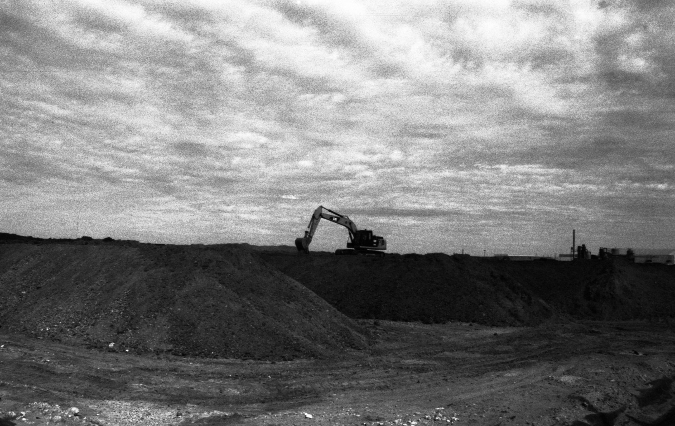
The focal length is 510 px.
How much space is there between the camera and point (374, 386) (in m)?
13.2

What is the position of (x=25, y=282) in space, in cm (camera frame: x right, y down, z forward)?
(-1416, 316, 2316)

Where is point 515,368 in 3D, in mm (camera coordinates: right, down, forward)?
(5585, 4890, 16016)

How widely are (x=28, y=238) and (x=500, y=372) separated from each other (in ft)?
144

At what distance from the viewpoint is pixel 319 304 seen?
2084 cm

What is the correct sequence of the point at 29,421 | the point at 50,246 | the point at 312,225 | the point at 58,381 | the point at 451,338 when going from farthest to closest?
1. the point at 312,225
2. the point at 50,246
3. the point at 451,338
4. the point at 58,381
5. the point at 29,421

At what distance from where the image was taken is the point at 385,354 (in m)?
17.9

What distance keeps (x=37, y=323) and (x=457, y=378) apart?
15.1m

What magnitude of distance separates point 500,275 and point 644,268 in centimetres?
1394

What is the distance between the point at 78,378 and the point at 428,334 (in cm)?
1443

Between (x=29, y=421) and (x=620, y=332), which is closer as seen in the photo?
(x=29, y=421)

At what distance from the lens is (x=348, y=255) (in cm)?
4131

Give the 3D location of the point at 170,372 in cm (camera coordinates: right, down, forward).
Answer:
(-451, 430, 1378)

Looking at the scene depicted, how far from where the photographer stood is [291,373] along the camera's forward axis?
1428 centimetres

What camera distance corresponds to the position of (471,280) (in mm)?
30797

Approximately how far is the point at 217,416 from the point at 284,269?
29.4 m

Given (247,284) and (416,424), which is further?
(247,284)

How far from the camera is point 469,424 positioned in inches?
415

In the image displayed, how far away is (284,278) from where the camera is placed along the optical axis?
855 inches

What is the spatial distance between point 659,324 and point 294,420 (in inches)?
1057

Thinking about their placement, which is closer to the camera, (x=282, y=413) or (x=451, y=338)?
(x=282, y=413)

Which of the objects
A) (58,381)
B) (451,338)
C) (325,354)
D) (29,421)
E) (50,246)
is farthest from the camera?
(50,246)

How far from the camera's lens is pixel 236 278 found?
19938 millimetres
